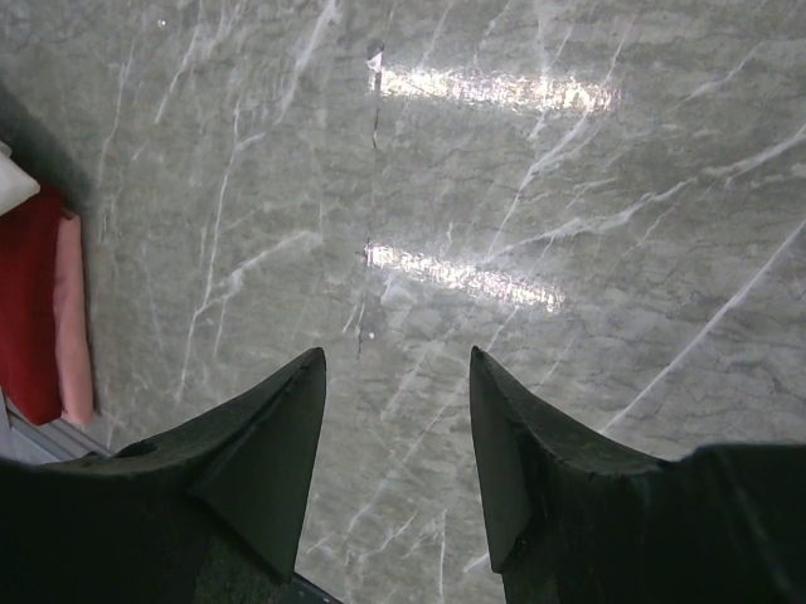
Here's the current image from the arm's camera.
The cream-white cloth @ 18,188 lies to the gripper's left.
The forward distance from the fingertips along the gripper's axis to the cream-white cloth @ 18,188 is 24 centimeters.
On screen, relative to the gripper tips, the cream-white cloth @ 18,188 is higher.
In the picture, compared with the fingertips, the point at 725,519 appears lower.
